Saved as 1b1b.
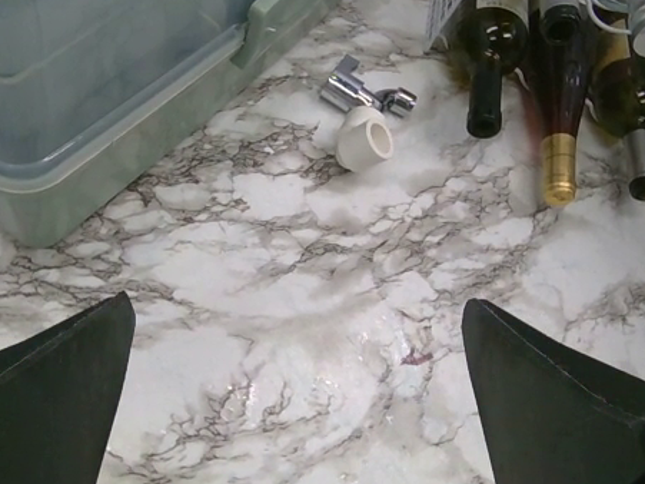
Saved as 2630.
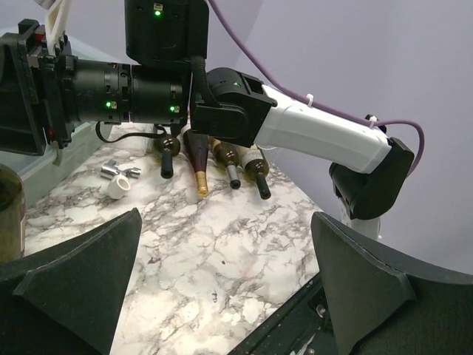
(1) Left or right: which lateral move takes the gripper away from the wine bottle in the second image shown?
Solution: right
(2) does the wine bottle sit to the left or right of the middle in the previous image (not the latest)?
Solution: right
